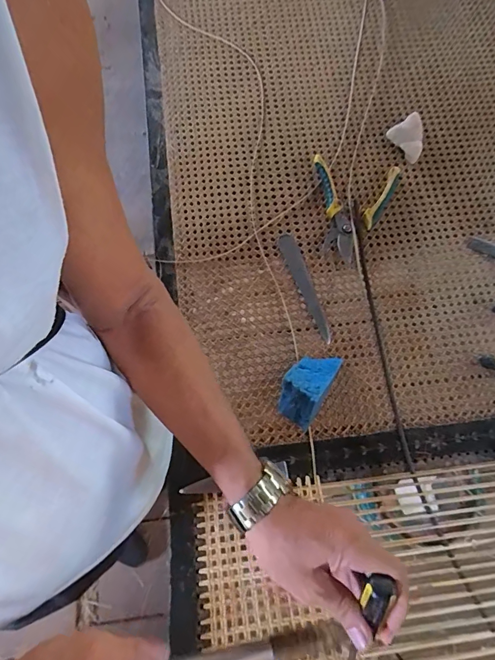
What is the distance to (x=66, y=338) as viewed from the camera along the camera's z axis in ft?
0.97

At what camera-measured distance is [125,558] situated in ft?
3.56

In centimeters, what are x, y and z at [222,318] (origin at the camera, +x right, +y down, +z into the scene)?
(-3.7, -1.7, 55.8)

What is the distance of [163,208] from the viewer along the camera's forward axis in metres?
0.60

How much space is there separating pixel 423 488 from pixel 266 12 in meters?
0.90

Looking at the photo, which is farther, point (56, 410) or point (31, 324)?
point (56, 410)

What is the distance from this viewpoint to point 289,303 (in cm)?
56.5

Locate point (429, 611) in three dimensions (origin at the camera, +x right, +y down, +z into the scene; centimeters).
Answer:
(20.3, 31.2, 41.3)

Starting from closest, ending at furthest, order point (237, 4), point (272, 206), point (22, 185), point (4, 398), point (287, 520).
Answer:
point (22, 185), point (4, 398), point (287, 520), point (272, 206), point (237, 4)

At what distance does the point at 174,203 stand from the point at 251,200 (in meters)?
0.12

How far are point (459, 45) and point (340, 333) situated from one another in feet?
1.89

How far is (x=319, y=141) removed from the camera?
0.65 meters

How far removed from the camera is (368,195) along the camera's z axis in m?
0.61

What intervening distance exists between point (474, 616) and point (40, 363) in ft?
1.68

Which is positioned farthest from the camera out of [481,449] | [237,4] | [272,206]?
[237,4]

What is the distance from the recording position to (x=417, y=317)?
0.57 metres

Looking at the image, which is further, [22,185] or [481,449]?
[481,449]

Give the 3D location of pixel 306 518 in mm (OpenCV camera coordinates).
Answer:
(50, 159, 313)

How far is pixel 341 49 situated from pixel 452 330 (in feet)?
1.86

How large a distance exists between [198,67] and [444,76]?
1.476 ft

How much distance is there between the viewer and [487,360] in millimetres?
549

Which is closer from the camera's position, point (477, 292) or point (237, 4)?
point (477, 292)

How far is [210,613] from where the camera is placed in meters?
0.43
